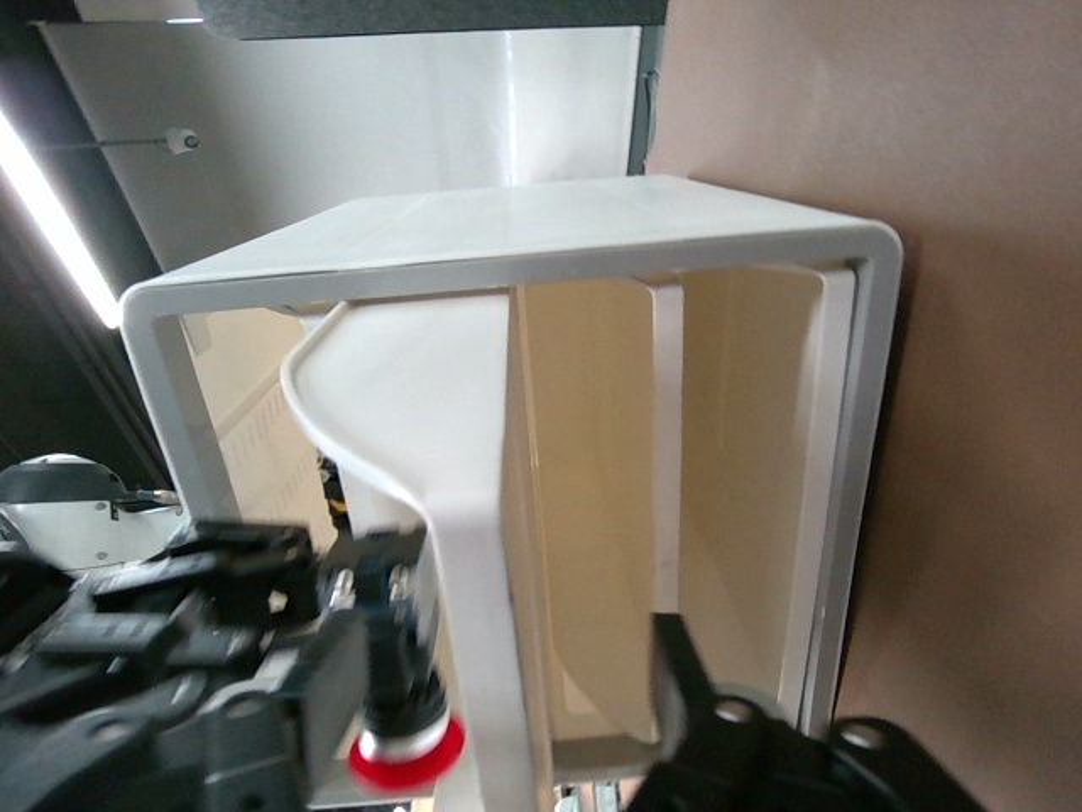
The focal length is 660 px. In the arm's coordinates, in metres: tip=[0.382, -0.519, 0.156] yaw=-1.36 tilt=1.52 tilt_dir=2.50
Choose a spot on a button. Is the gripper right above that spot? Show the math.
Button: pixel (406, 751)
Where the gripper would land: (531, 658)
Gap right in the picture ≈ 0.004 m
Gap up in the picture ≈ -0.049 m
Picture right, in the arm's axes = (cos(yaw), sin(yaw)) = (cos(-1.36), sin(-1.36)) = (0.209, -0.978)
Picture up, in the arm's axes = (-sin(yaw), cos(yaw)) = (0.978, 0.209)
Move = gap right × picture right + gap up × picture up = 0.004 × (0.209, -0.978) + (-0.049) × (0.978, 0.209) = (-0.047, -0.014) m
Goal = tip + move = (0.382, -0.519) + (-0.047, -0.014) = (0.335, -0.533) m
Distance to move = √((-0.047)² + (-0.014)²) = 0.049 m
Lined up (within 0.02 m)? 0.049 ≥ 0.02, so no
